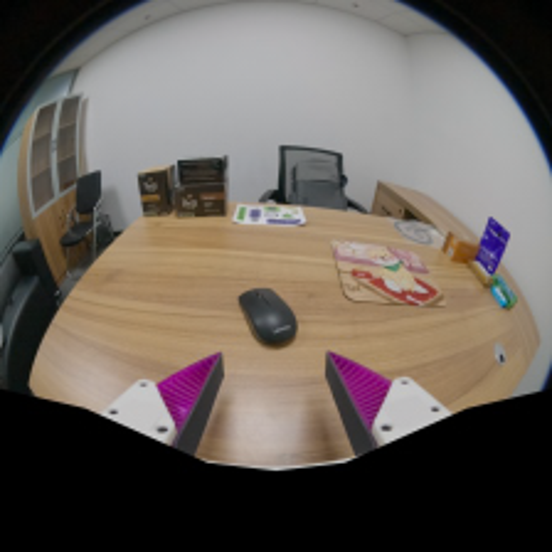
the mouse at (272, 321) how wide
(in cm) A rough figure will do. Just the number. 6
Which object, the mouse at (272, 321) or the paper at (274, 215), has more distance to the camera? paper
